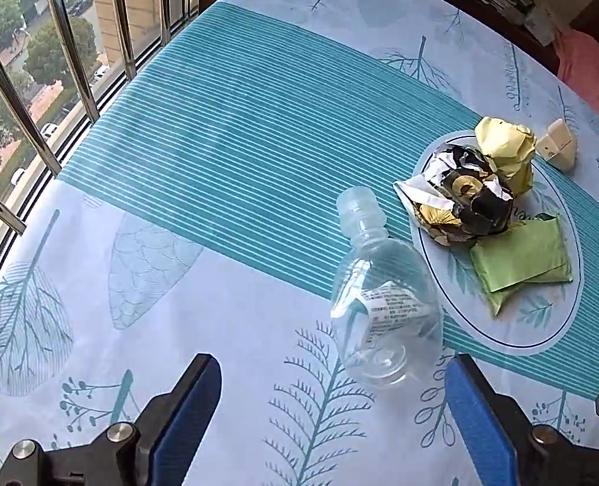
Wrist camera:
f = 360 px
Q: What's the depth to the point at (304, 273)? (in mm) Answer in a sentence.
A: The distance between the lens and the point at (304, 273) is 220 millimetres.
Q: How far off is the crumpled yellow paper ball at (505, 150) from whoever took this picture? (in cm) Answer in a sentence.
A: From the viewpoint of this photo, the crumpled yellow paper ball at (505, 150) is 21.3 centimetres away.
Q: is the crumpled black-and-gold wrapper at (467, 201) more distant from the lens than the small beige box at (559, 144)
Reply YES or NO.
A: NO
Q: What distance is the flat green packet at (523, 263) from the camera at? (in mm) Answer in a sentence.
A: Relative to the camera, the flat green packet at (523, 263) sits at a depth of 235 millimetres.
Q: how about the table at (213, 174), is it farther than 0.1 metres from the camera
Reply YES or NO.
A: YES
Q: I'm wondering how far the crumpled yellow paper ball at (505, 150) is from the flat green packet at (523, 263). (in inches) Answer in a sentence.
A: The flat green packet at (523, 263) and the crumpled yellow paper ball at (505, 150) sit about 3.4 inches from each other.
